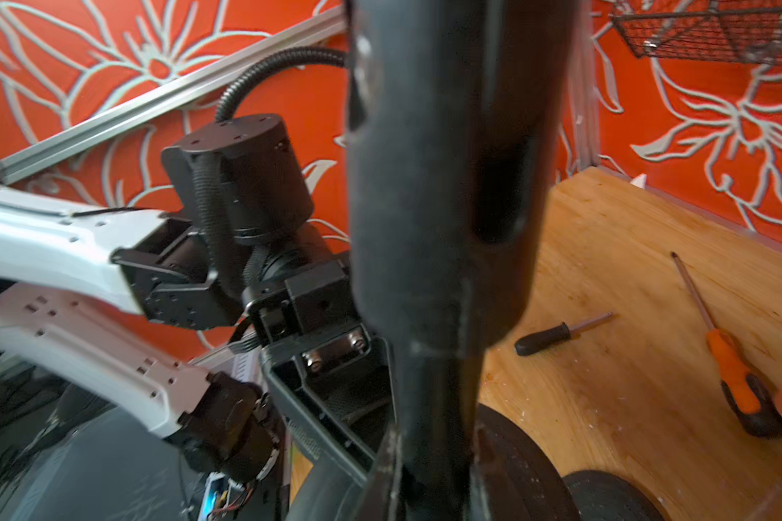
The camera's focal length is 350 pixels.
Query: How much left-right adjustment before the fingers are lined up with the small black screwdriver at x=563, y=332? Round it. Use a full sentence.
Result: The left/right gap between the gripper fingers and the small black screwdriver at x=563, y=332 measures 17 centimeters to the right.
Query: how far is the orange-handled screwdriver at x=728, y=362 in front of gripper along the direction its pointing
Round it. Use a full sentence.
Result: Looking down the gripper's axis, the fingertips are behind the orange-handled screwdriver at x=728, y=362 by 21 centimeters.
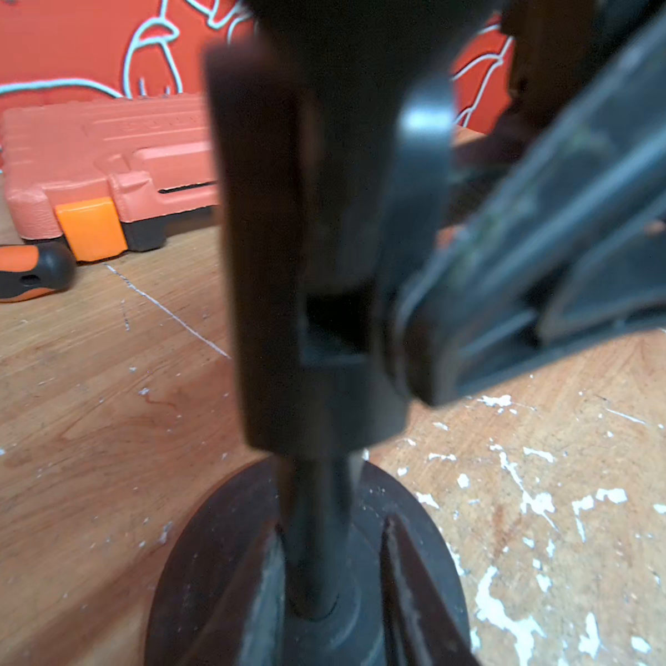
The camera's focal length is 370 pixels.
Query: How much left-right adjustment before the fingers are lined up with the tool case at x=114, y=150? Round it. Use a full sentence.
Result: The left/right gap between the gripper fingers and the tool case at x=114, y=150 measures 17 centimeters to the left.
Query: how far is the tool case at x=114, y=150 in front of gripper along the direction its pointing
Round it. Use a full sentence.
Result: Looking down the gripper's axis, the fingertips are behind the tool case at x=114, y=150 by 26 centimeters.
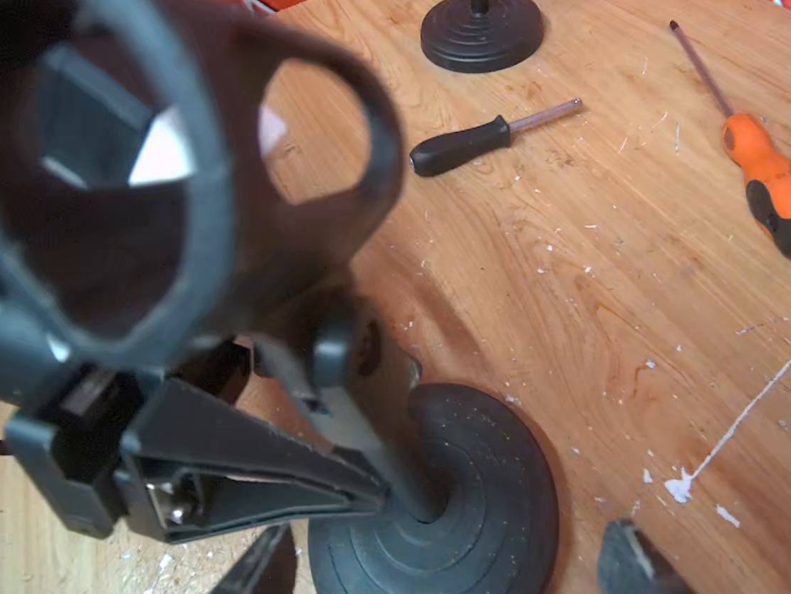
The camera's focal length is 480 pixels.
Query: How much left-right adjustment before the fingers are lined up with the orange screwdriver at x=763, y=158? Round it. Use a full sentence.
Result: The left/right gap between the gripper fingers and the orange screwdriver at x=763, y=158 measures 19 centimeters to the right.
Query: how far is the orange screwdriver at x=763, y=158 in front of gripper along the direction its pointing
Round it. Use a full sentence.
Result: Looking down the gripper's axis, the fingertips are behind the orange screwdriver at x=763, y=158 by 23 centimeters.
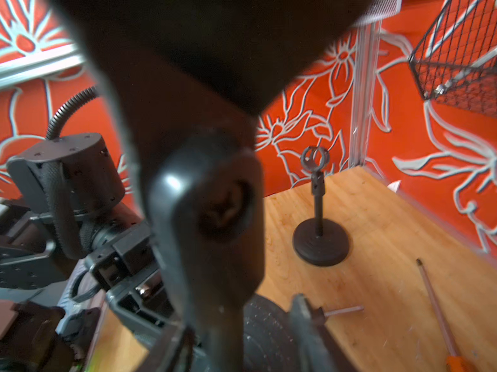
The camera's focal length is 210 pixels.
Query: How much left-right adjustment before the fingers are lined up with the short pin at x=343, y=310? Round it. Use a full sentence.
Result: The left/right gap between the gripper fingers and the short pin at x=343, y=310 measures 16 centimeters to the right.
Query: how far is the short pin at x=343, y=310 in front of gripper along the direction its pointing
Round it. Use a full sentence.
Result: Looking down the gripper's axis, the fingertips are behind the short pin at x=343, y=310 by 17 centimeters.
